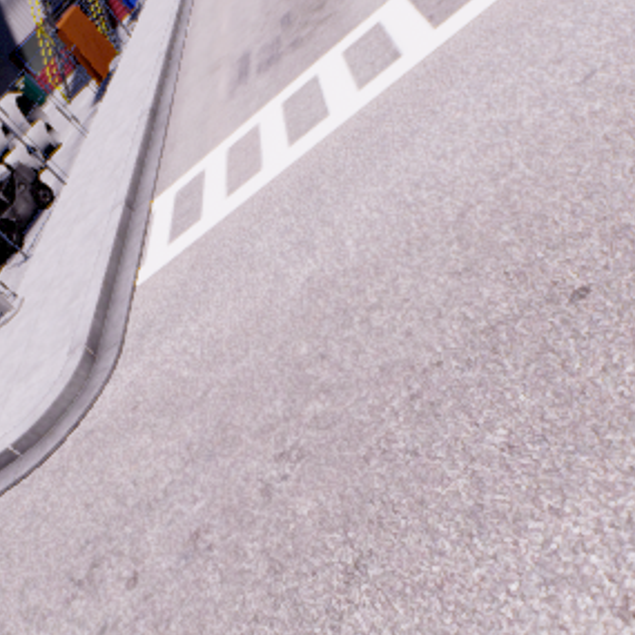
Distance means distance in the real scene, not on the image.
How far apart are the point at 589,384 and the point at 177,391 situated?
4093 mm

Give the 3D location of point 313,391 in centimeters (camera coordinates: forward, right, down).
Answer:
(540, -4, 59)

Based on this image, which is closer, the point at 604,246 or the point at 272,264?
the point at 604,246

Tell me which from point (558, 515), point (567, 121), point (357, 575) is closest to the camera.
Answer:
point (558, 515)

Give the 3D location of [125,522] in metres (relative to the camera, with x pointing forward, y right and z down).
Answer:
(5.71, -1.62, 1.74)

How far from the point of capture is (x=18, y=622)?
563 centimetres

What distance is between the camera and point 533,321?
4477 mm

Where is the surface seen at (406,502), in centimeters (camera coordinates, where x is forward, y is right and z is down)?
(400, 51, 107)

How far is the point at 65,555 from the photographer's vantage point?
5.94 meters

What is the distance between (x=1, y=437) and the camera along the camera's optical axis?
27.0 feet

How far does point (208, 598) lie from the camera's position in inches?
174

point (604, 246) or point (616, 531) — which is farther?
point (604, 246)

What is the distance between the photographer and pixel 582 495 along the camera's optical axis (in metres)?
3.37

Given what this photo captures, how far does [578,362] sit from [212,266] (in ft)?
17.3

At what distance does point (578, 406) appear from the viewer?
3.79 m

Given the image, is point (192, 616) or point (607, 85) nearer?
point (192, 616)

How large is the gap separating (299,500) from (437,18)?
6.76m

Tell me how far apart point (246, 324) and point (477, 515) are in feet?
12.2

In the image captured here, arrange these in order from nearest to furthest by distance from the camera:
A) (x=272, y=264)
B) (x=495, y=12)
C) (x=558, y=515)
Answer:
(x=558, y=515) < (x=272, y=264) < (x=495, y=12)

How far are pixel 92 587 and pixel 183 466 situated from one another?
1222 mm

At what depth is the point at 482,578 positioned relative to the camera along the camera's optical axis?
11.0 ft

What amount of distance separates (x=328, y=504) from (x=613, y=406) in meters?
1.74

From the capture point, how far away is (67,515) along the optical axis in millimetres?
6436
